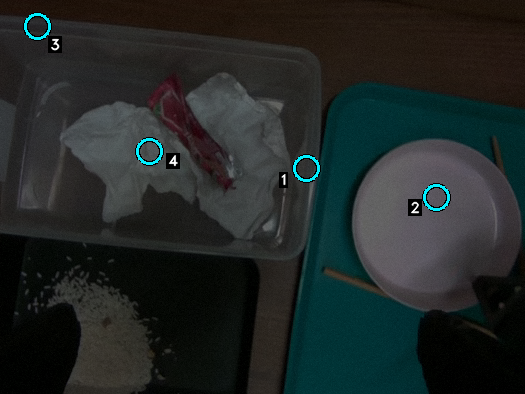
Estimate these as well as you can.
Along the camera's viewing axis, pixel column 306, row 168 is 30.5 centimetres out.
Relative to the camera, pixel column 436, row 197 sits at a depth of 41.2 centimetres.
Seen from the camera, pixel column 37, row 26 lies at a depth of 30.5 centimetres.
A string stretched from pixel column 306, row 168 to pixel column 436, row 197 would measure 19.5 centimetres.
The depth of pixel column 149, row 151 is 37.2 centimetres.
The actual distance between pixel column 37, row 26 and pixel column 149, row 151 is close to 14.6 centimetres.
